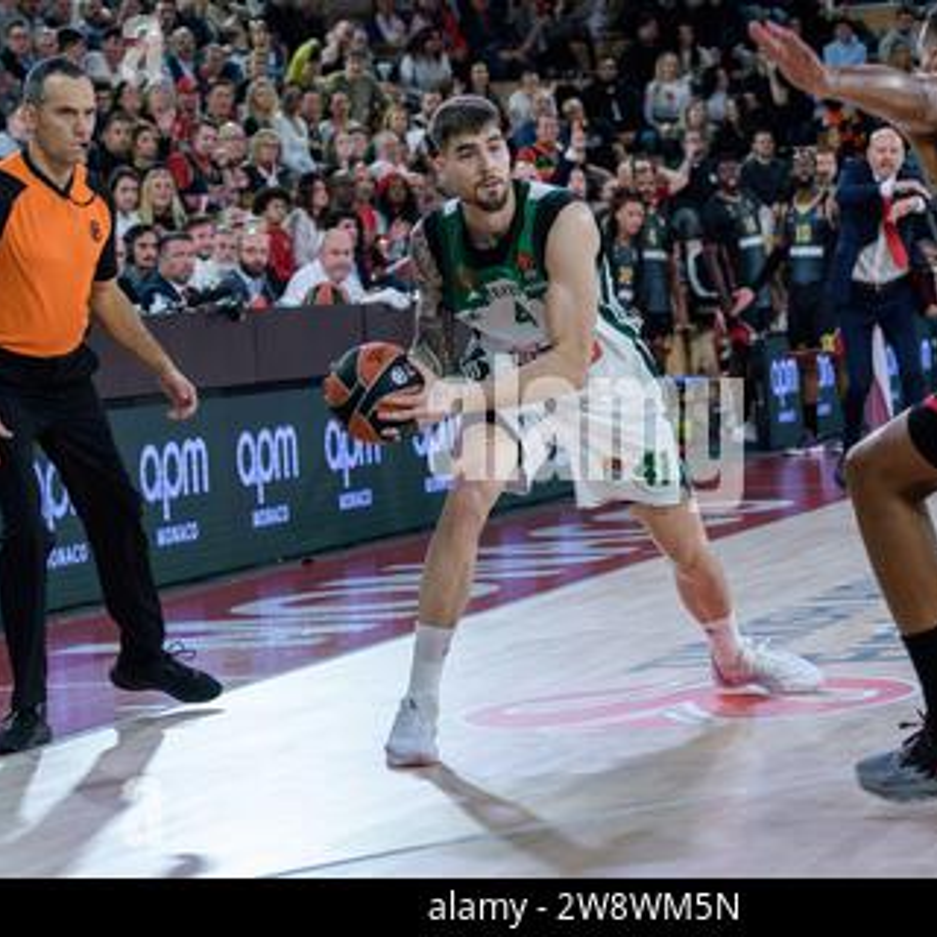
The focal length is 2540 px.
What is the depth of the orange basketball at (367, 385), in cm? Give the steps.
Opposite edges: (322, 386), (424, 386)
Actual size ≈ 27.4 cm
Size in pixels = 424 − 322 = 102 px
Distance from the camera = focal length × actual size / size in pixels = 2540 × 27.4 / 102 = 682.3 cm
